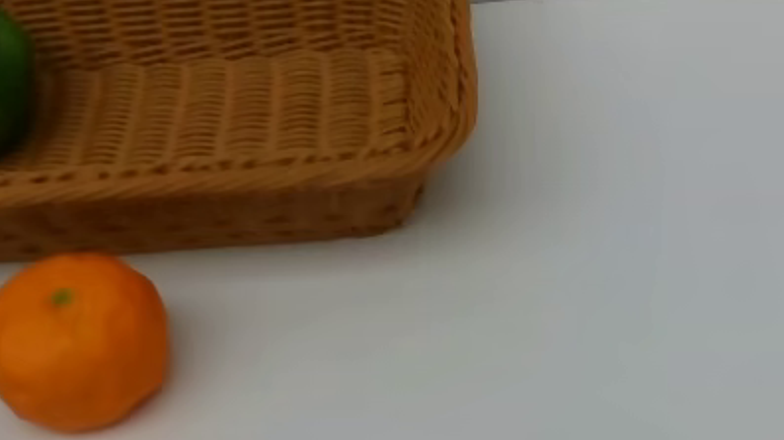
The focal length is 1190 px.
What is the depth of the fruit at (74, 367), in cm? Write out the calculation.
Actual span ≈ 7.0 cm
Opposite edges: (74, 255), (74, 431)
Span in the image = 431 − 255 = 176 px
Distance = focal length × actual span / span in the image = 1190 × 7.0 / 176 = 47.3 cm
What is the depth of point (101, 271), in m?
0.47
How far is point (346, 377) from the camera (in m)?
0.49
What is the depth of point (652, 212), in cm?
54.0
